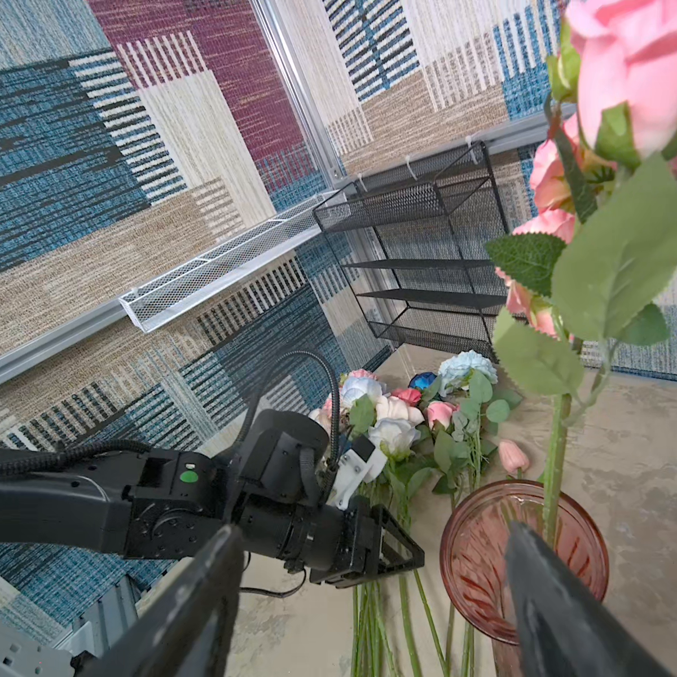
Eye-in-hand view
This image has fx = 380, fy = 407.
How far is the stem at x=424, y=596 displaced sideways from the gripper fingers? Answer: right: 5.6 cm
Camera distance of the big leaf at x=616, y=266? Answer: 16.2 cm
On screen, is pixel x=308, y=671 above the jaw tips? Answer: no
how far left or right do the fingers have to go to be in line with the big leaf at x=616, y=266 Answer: right: 10.1 cm
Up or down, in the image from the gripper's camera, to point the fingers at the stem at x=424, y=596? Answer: down
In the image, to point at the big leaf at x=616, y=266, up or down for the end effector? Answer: up
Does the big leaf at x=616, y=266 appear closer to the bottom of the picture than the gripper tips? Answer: no
